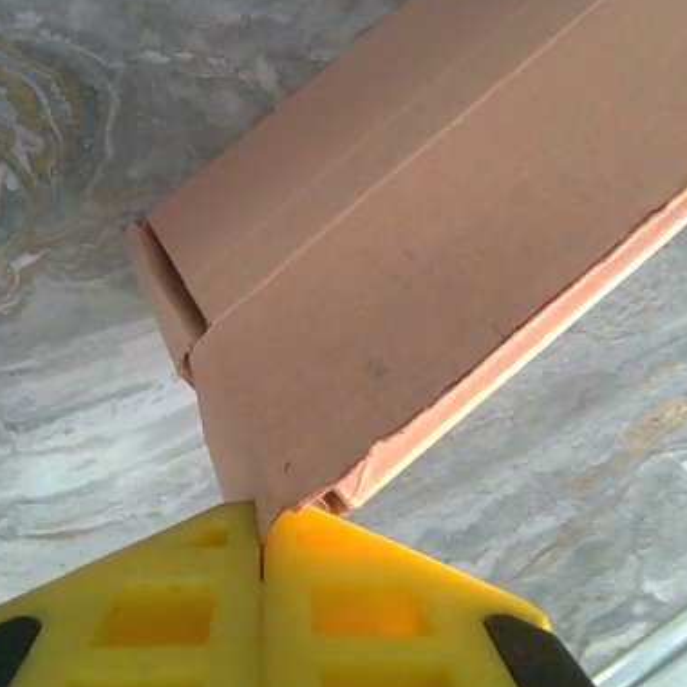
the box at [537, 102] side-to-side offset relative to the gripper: 4.4cm to the right.
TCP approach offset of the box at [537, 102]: 4.5cm.
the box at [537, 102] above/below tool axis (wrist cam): 4.8cm up.
